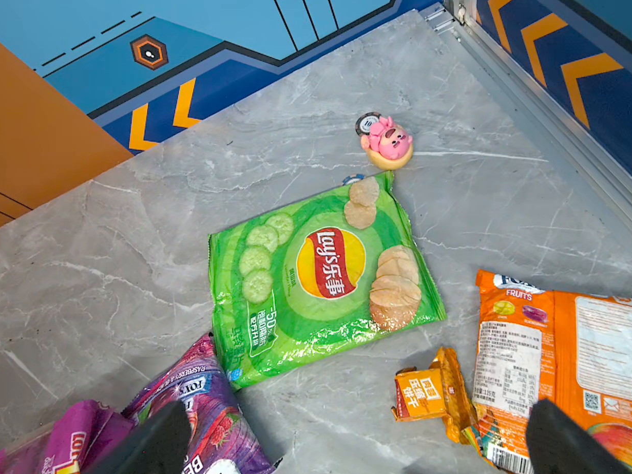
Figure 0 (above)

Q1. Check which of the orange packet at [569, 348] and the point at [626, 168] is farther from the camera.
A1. The point at [626, 168]

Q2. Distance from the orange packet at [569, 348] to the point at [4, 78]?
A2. 69.5 cm

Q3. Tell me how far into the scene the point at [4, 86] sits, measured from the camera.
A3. 49.8 cm

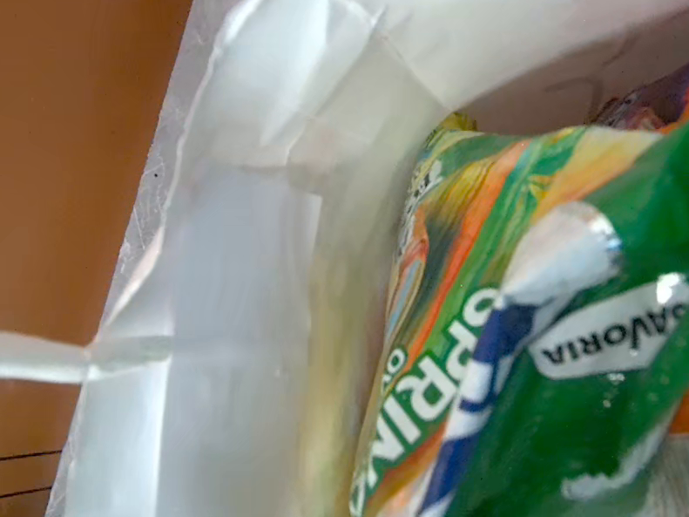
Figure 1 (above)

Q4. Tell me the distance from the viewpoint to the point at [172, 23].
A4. 59.4 cm

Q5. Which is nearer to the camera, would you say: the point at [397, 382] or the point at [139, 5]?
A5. The point at [397, 382]

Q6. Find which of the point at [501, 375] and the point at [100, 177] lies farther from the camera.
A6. The point at [100, 177]

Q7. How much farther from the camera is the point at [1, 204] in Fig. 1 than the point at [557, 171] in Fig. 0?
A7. 18.9 cm

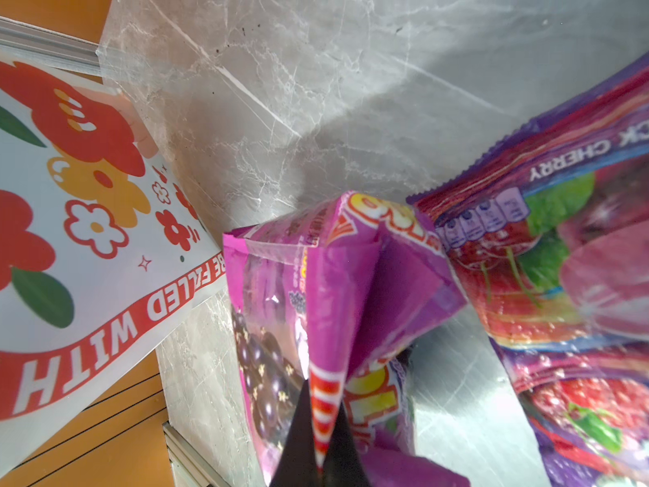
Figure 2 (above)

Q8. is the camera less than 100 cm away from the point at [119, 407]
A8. Yes

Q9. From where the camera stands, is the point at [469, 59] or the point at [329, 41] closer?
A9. The point at [469, 59]

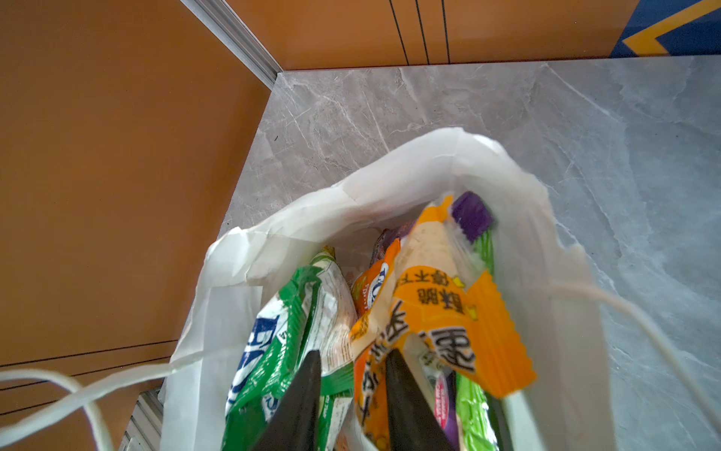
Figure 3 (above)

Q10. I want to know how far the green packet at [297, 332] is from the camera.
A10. 12.2 cm

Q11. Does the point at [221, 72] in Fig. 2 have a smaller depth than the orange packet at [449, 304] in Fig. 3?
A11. No

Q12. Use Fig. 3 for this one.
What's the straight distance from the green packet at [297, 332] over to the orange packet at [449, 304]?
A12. 7.3 cm

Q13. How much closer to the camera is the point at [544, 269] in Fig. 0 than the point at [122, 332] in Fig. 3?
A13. 18.4 cm

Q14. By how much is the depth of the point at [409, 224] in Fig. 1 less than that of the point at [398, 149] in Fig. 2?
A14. 2.8 cm

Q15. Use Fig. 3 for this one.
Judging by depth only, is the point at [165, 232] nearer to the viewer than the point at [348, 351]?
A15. No

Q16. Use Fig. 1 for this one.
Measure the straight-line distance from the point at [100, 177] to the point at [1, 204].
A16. 8.6 cm

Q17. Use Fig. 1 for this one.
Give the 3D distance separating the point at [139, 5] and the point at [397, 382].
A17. 56.1 cm

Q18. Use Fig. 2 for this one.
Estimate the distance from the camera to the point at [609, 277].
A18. 8.4 cm

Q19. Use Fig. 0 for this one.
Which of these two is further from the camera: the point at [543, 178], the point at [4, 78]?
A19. The point at [4, 78]

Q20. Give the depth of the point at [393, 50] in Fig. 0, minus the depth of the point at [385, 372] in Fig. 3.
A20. 40.6 cm

